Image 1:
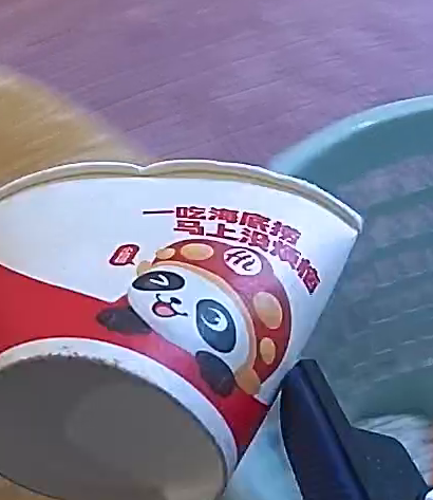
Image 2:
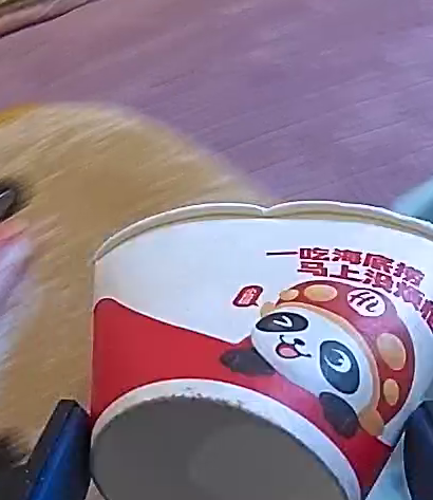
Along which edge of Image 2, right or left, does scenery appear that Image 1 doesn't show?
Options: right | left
left
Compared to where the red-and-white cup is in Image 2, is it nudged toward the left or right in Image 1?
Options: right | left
left
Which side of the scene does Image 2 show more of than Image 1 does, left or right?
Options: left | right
left
